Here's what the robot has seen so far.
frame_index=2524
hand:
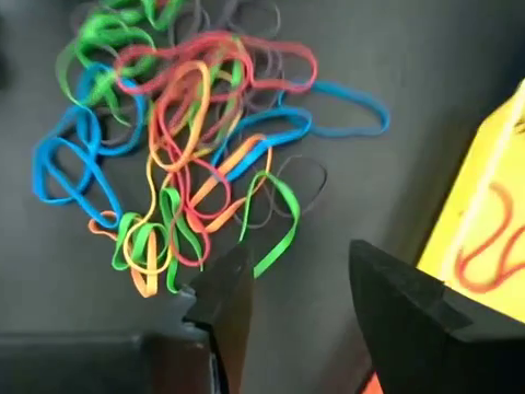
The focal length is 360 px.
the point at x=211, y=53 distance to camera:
24 centimetres.
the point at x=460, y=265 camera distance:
24 centimetres.
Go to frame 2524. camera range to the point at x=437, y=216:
24 centimetres.
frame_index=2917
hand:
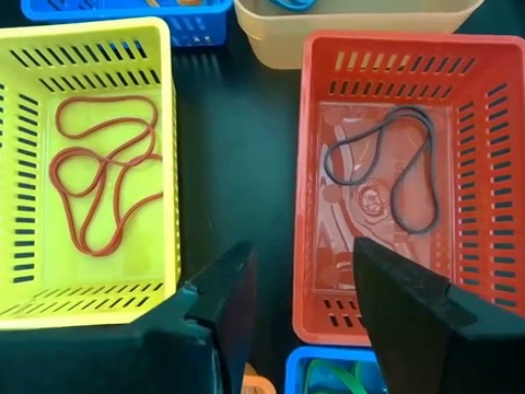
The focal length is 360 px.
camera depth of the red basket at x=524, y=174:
17 centimetres.
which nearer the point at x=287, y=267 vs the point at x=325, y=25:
The point at x=325, y=25.
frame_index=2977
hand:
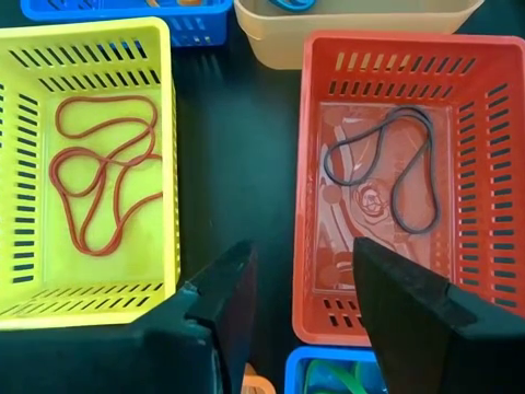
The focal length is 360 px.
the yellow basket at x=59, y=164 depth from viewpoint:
23 centimetres.
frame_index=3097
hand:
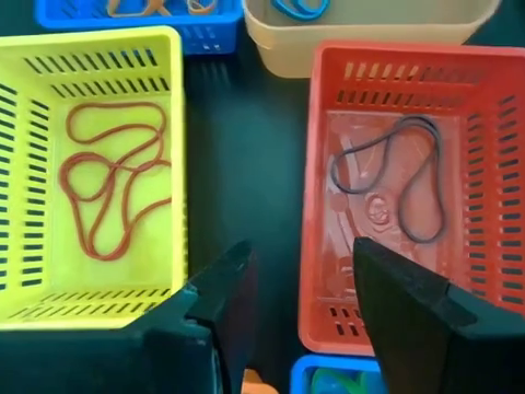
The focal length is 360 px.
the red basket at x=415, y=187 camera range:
22 centimetres.
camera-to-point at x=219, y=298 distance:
7 centimetres.
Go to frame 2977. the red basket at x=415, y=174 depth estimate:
22 centimetres.
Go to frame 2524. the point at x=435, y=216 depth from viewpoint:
24 centimetres.
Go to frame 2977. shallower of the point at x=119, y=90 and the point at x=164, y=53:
The point at x=164, y=53.
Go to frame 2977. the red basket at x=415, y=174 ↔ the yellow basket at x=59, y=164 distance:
23 centimetres.
